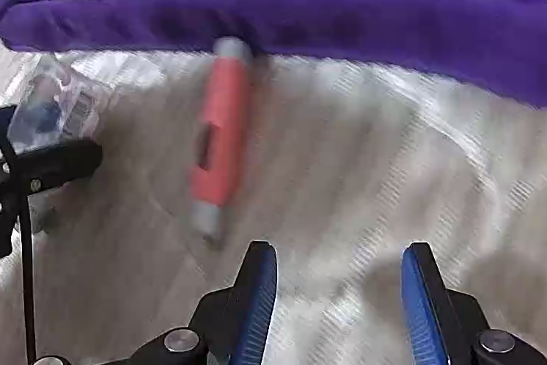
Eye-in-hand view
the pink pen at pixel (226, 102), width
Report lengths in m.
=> 0.018
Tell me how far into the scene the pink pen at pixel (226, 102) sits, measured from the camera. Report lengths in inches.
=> 7.1
